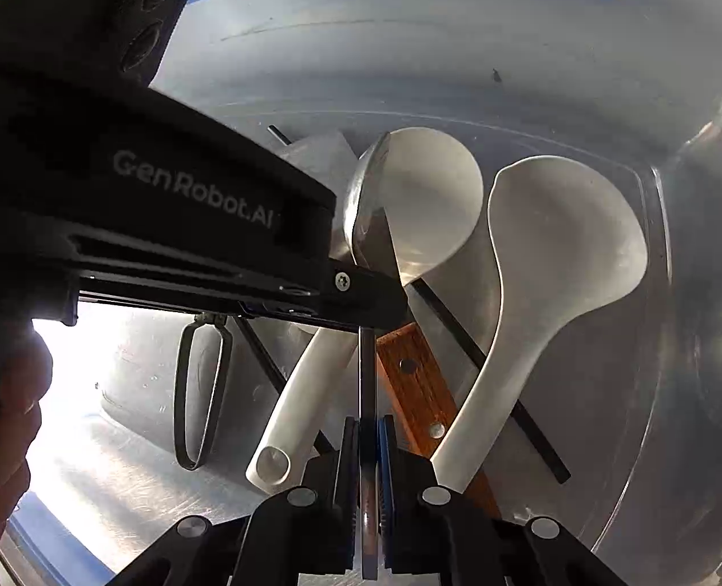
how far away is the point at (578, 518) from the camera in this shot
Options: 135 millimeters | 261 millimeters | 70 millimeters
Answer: 135 millimeters
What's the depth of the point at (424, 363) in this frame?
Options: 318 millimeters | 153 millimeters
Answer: 153 millimeters
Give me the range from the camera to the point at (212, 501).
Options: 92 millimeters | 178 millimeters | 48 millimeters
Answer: 178 millimeters
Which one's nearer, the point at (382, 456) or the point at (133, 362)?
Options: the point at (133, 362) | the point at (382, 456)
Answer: the point at (382, 456)
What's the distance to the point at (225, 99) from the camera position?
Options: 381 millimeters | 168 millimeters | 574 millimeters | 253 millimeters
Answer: 253 millimeters
